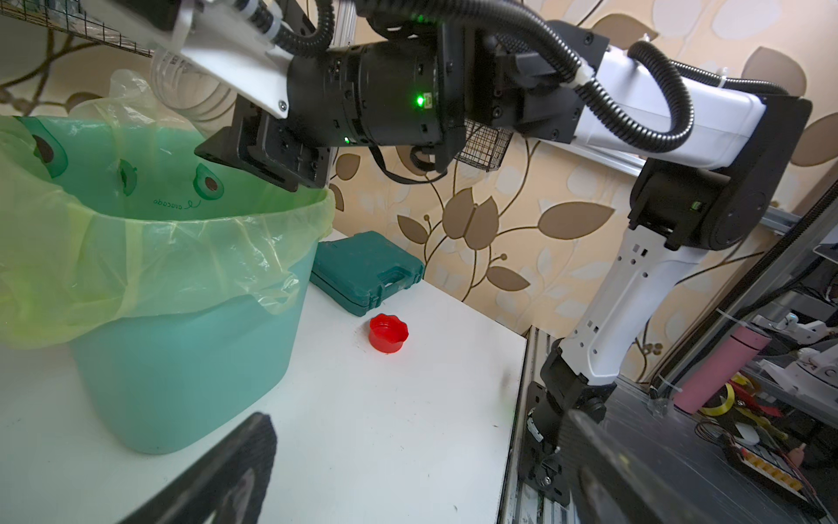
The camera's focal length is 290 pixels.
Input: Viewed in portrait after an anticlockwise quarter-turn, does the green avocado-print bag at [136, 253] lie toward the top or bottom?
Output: Bottom
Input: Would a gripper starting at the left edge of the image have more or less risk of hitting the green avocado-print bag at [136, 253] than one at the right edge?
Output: More
